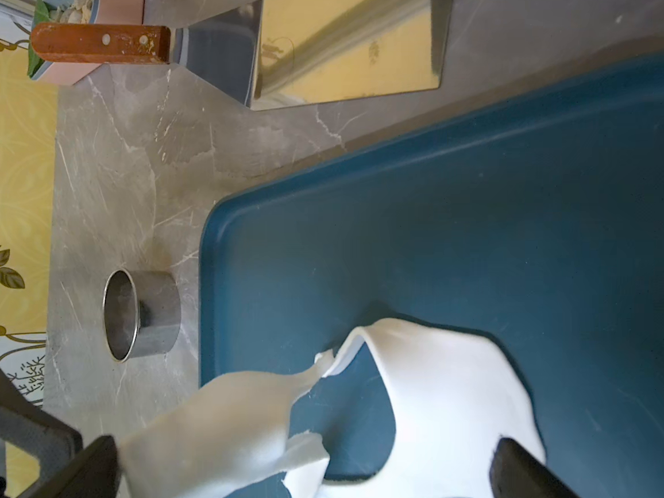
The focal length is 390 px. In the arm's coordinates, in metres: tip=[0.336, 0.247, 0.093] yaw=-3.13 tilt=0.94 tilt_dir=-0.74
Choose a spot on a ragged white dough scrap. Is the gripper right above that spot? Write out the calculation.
Ragged white dough scrap: at (460, 401)
Where the gripper would land: (435, 401)
Offset right in the image ≈ 0.009 m
Offset up in the image ≈ 0.002 m
Image right, in the arm's axes = (cos(yaw), sin(yaw)) = (cos(-3.13), sin(-3.13)) = (-1.000, -0.012)
Image up, in the arm's axes = (-sin(yaw), cos(yaw)) = (0.012, -1.000)
Move = offset right · image right + offset up · image up = 0.009 · (-1.000, -0.012) + 0.002 · (0.012, -1.000) = (-0.009, -0.002) m
Goal = tip + move = (0.336, 0.247) + (-0.009, -0.002) = (0.327, 0.245) m
Length of the move = √((-0.009)² + (-0.002)²) = 0.009 m
Lined up (within 0.02 m)? 0.009 < 0.02, so yes
